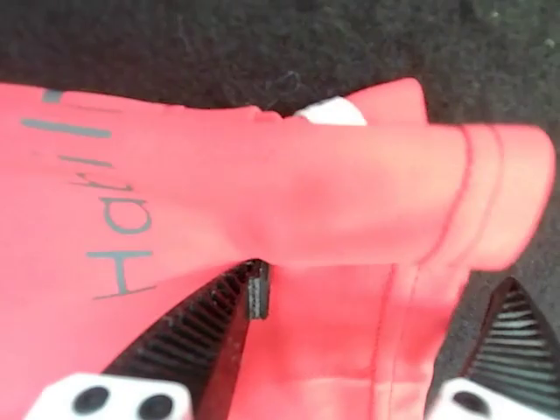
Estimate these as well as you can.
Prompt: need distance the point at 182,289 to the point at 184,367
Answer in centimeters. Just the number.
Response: 4.9

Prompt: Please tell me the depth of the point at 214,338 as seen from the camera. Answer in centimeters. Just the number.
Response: 9.7

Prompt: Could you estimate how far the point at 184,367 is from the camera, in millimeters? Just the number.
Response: 86

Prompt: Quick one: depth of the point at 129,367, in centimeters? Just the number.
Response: 8.3

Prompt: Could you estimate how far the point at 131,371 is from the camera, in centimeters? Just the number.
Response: 8.2

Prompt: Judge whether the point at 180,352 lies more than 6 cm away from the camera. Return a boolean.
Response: True

